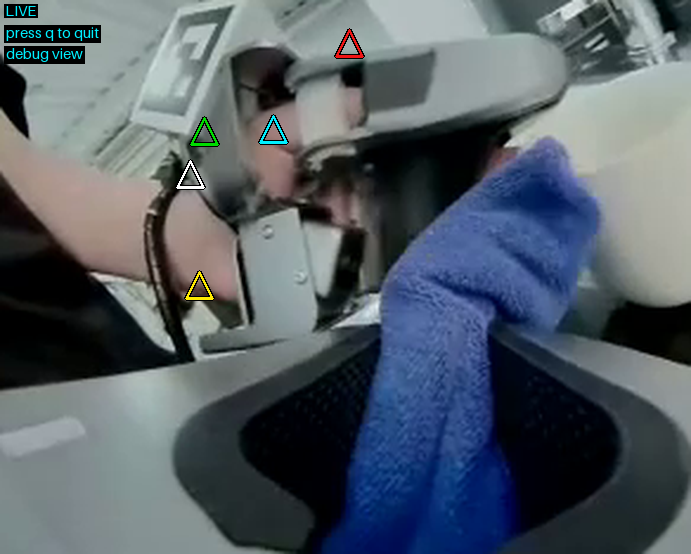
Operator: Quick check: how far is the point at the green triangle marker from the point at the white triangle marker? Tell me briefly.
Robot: ~18 millimeters
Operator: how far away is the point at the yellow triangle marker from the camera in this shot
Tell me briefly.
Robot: Maybe 192 millimeters.
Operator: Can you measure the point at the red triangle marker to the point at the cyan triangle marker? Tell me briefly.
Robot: 4051 millimeters
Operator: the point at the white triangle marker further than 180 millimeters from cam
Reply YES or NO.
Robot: NO
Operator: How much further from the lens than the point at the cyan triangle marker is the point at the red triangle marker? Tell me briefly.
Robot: Estimated 3240 millimeters.
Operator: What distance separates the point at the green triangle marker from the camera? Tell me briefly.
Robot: 130 millimeters, roughly.
